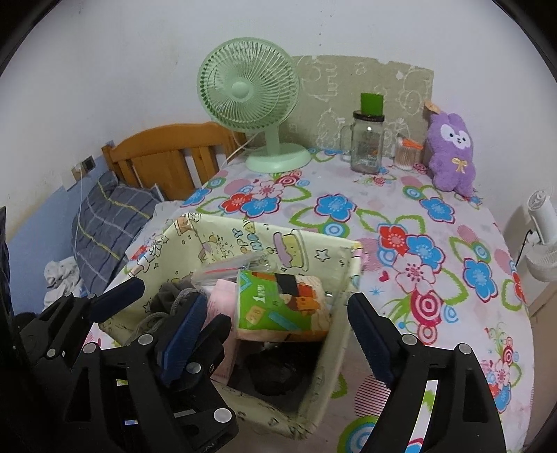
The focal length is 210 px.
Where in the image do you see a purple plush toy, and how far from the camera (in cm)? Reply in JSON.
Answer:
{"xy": [451, 153], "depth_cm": 33.9}

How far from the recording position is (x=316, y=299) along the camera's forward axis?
0.541 feet

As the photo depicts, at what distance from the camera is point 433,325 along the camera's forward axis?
7.41 inches

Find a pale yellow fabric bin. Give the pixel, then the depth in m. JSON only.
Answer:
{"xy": [334, 279], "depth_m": 0.200}

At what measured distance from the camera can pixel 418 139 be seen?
450 millimetres

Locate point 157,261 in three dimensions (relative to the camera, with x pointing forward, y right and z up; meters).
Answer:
(0.198, -0.124, -0.023)

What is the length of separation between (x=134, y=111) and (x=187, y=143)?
1.243 feet

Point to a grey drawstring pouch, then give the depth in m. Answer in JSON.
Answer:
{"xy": [171, 296], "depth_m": 0.183}

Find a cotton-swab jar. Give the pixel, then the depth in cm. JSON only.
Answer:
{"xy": [406, 153], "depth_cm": 42.8}

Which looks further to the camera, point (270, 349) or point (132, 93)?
point (132, 93)

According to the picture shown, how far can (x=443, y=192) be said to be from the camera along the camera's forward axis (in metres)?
0.379

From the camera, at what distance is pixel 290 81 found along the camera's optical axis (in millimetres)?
320

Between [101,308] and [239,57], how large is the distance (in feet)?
1.384

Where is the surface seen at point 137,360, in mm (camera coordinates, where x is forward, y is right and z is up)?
(57, -51, -44)

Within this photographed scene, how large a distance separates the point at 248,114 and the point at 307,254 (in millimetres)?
327

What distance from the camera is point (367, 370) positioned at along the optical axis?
173mm

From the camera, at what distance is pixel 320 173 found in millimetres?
467

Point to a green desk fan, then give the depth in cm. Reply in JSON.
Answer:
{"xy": [251, 101], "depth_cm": 34.7}

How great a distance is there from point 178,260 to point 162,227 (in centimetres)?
20.3

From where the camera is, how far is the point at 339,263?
18.5 cm

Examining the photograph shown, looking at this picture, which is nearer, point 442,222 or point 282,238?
point 282,238

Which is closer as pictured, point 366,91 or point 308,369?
point 308,369
